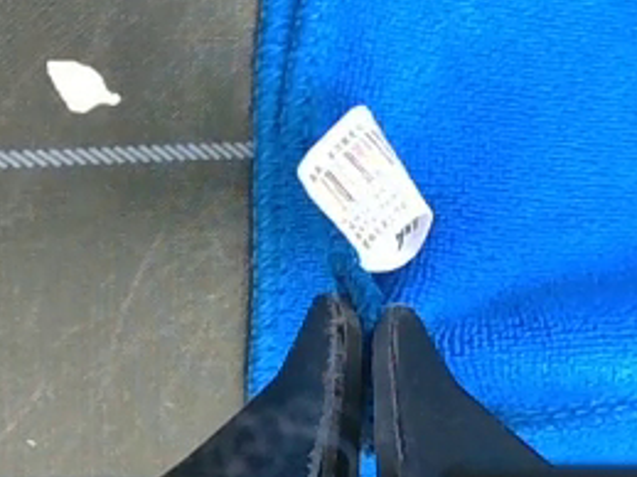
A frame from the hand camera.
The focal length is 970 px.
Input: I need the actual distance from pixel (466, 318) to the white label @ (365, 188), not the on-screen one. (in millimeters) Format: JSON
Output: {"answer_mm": 45}
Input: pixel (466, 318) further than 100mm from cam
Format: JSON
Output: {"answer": true}
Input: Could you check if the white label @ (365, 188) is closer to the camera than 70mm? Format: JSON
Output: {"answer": false}
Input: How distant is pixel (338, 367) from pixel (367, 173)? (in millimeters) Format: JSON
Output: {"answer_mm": 52}
